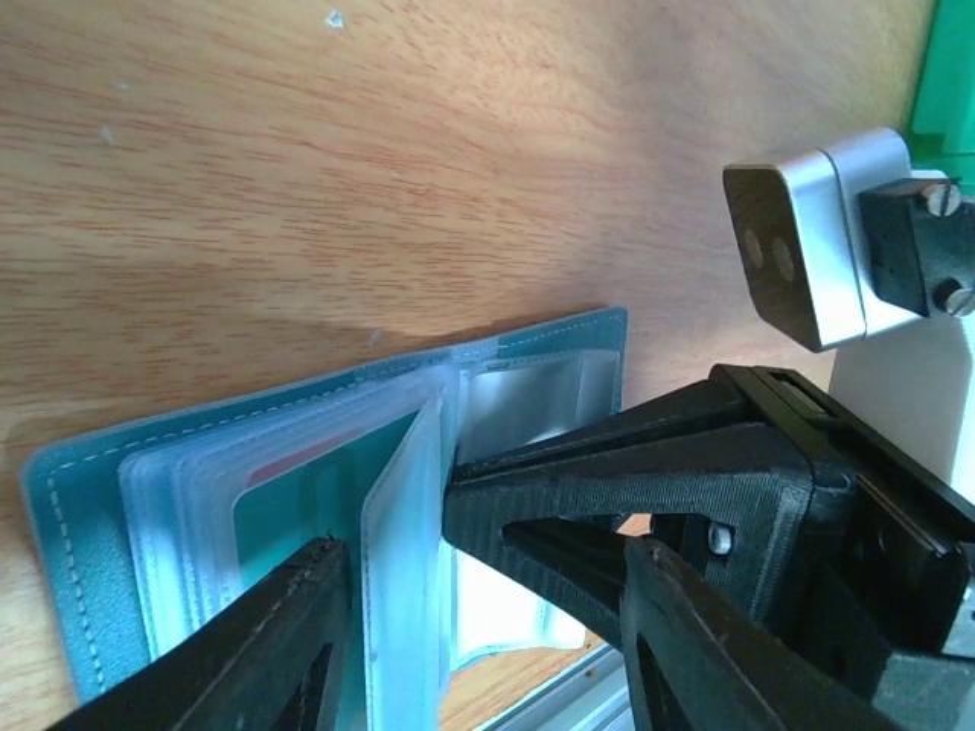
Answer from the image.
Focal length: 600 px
Question: If only the left half of the picture were blacked out, would the red credit card at (300, 457) be mostly blacked out too?
(a) no
(b) yes
Answer: (b)

Question: Between the blue-grey cover at (92, 535) and the image centre, which has the smaller pixel x-coordinate, the object or the centre?
(a) the object
(b) the centre
Answer: (a)

